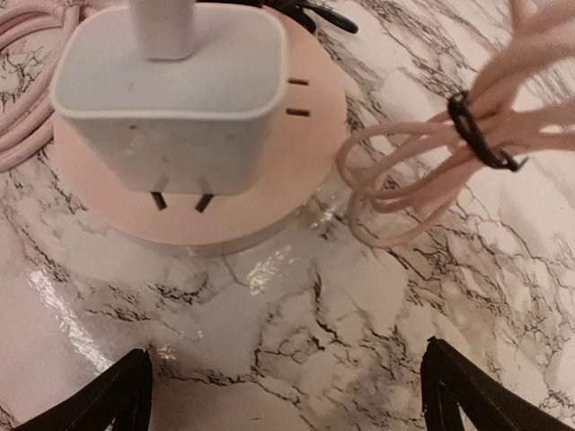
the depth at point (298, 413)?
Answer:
10.0 centimeters
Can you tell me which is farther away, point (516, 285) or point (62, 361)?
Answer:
Point (516, 285)
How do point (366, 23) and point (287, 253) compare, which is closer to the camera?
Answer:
Point (287, 253)
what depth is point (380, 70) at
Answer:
14.5 centimeters
